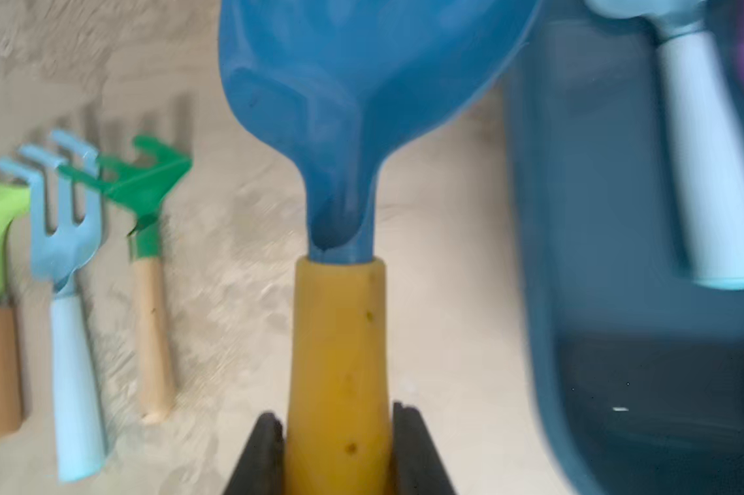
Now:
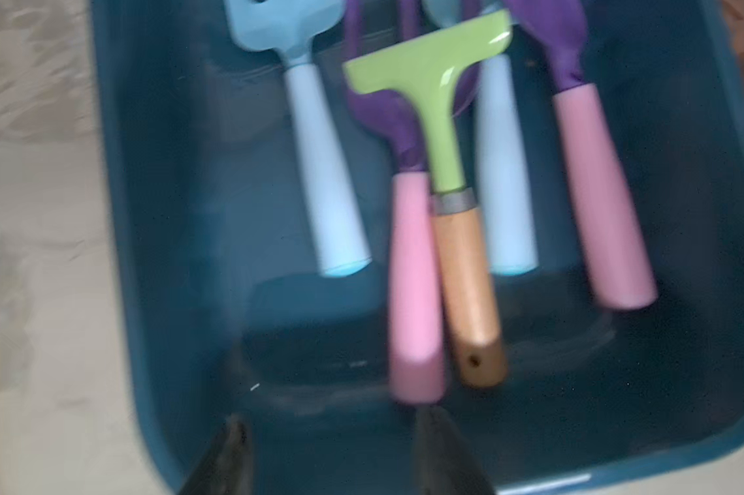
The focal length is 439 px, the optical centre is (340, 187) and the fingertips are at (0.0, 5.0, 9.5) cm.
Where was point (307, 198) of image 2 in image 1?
[685, 190]
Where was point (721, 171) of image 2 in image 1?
out of view
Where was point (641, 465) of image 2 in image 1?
out of view
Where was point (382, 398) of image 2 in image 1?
out of view
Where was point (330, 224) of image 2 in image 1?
[723, 225]
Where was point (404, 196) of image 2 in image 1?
out of view
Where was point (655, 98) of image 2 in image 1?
out of view
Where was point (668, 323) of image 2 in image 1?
out of view
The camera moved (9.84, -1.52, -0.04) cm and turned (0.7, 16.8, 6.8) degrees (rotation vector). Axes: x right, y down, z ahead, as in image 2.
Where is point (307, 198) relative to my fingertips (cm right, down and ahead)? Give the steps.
In image 1: (685, 190)
Lens distortion: small
Without the rotation = (685, 190) rotated by (-0.7, -16.8, -6.8) degrees = (511, 167)
Shift in x = 511 - 307 = 204 px
Pixels from centre = 511 - 340 = 171 px
Depth = (focal length * move right - pixels from centre * move ahead) / shift = (439 * 9.84 - 171 * (-0.04)) / 204 = (4319.76 - (-6.84)) / 204 = 4326.6 / 204 = 21.2 cm
Right of the camera = (x - centre x) * depth / focal length = (307 - 340) * 21.2 / 439 = -1.6 cm
Down from the camera = (y - centre y) * depth / focal length = (198 - 187) * 21.2 / 439 = 0.5 cm
From the fingertips = (right, down, depth) - fingertips = (-1.6, 0.5, 21.2) - (0.0, 5.0, 9.5) = (-1.6, -4.5, 11.7) cm
Between the fingers? no
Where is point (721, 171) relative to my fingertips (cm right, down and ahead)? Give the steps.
In image 1: out of view, so can't triangulate
Depth ~ 17.5 cm
Right of the camera = (x - centre x) * depth / focal length = (721 - 340) * 17.5 / 439 = 15.2 cm
Down from the camera = (y - centre y) * depth / focal length = (171 - 187) * 17.5 / 439 = -0.6 cm
From the fingertips = (right, down, depth) - fingertips = (15.2, -0.6, 17.5) - (0.0, 5.0, 9.5) = (15.2, -5.6, 8.0) cm
Between the fingers? no
